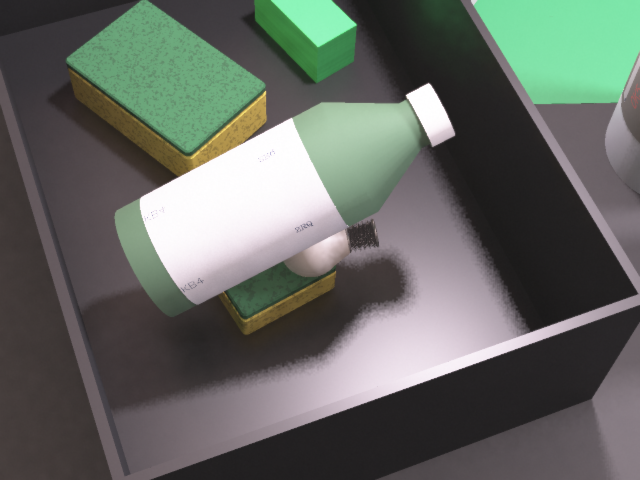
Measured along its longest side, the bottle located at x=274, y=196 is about 6.9 inches.
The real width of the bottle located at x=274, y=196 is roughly 2.5 inches.
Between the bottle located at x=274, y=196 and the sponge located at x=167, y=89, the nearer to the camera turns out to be the bottle.
